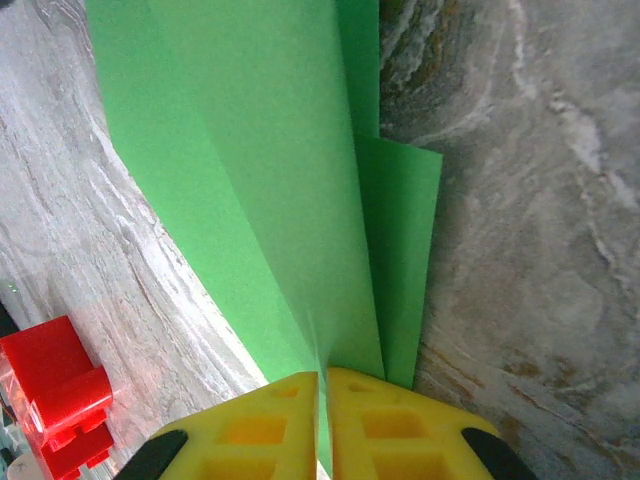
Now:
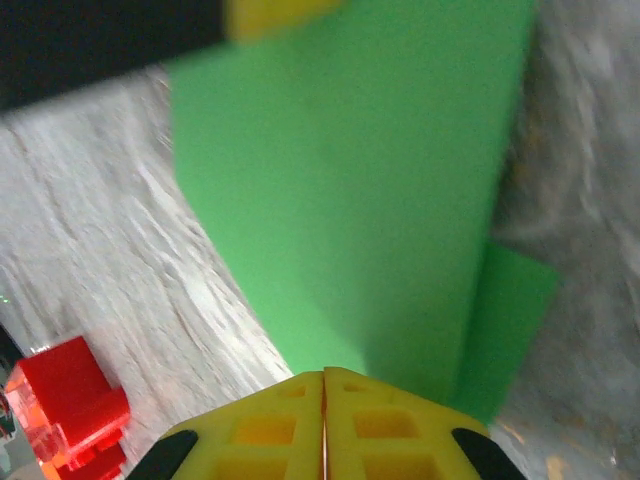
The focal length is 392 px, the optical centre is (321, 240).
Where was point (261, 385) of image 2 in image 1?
[215, 353]
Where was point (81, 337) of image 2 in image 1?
[66, 316]
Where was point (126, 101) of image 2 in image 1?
[74, 55]
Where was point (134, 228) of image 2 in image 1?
[95, 193]
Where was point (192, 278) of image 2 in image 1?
[146, 240]
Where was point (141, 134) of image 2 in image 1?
[90, 89]
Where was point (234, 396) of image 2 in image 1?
[193, 367]
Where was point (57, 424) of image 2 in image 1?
[34, 401]
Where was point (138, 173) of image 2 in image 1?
[92, 132]
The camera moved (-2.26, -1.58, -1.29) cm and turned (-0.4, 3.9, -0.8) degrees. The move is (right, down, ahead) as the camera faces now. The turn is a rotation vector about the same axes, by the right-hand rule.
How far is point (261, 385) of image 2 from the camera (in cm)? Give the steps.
Match in image 1: (215, 353)
Lens distortion: small
Without the rotation = (215, 353) rotated by (0.4, -3.9, 0.8) degrees = (184, 351)
Disparity in x = 184 − 261 = -77 px
Pixels from centre = 184 − 321 = -137 px
Depth = (focal length × move right − pixels from centre × move ahead) ÷ disparity = (392 × (-2.26) − (-137) × (-1.29)) ÷ (-77) = (-885.92 − 176.73) ÷ (-77) = -1062.65 ÷ (-77) = 13.8 cm
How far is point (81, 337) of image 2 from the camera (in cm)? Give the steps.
Match in image 1: (66, 316)
Lens distortion: small
Without the rotation = (66, 316) rotated by (0.4, -3.9, 0.8) degrees = (25, 313)
Disparity in x = 25 − 81 = -56 px
Pixels from centre = 25 − 321 = -296 px
Depth = (focal length × move right − pixels from centre × move ahead) ÷ disparity = (392 × (-2.26) − (-296) × (-1.29)) ÷ (-56) = (-885.92 − 381.84) ÷ (-56) = -1267.76 ÷ (-56) = 22.6 cm
